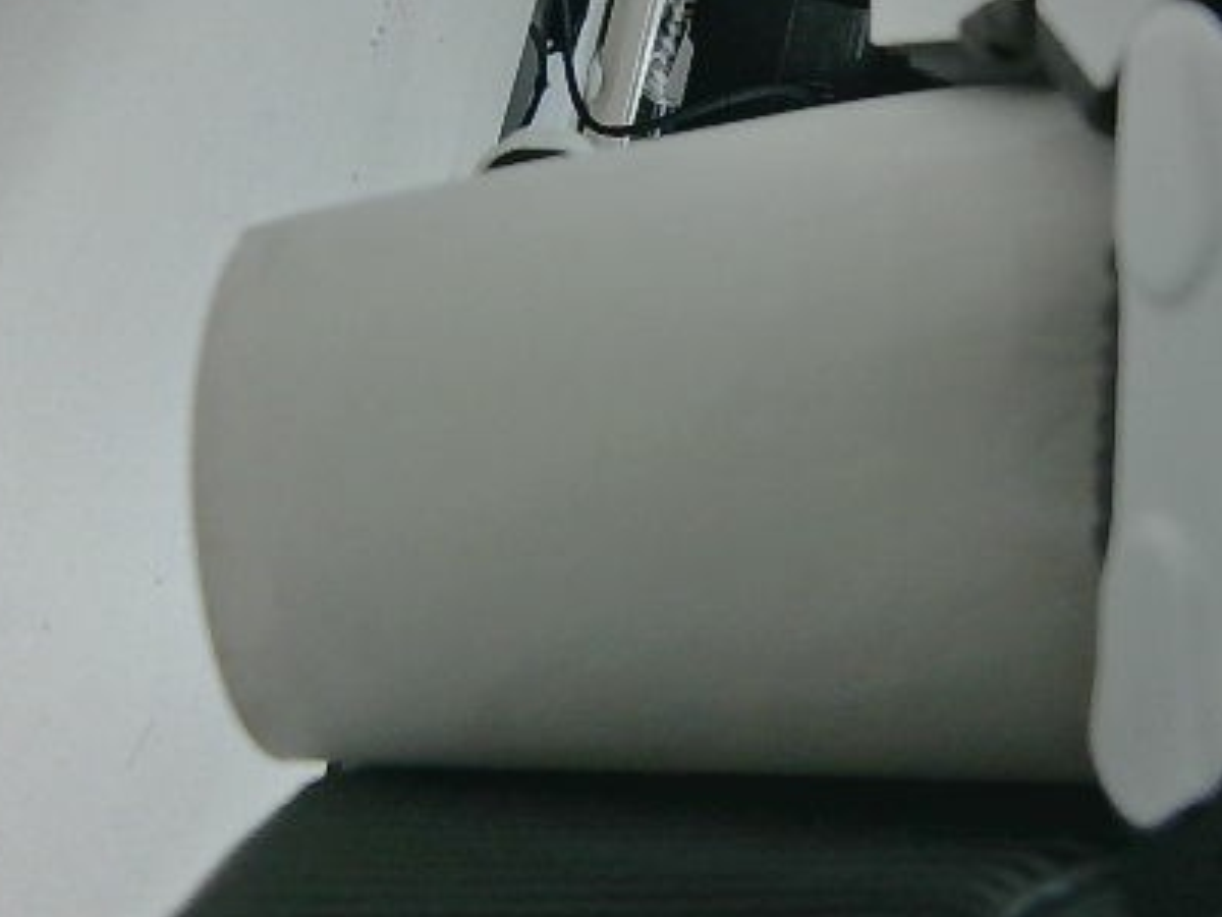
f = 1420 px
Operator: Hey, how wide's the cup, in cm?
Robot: 5.3
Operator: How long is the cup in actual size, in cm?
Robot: 7.5
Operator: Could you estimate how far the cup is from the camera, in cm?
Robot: 10.8
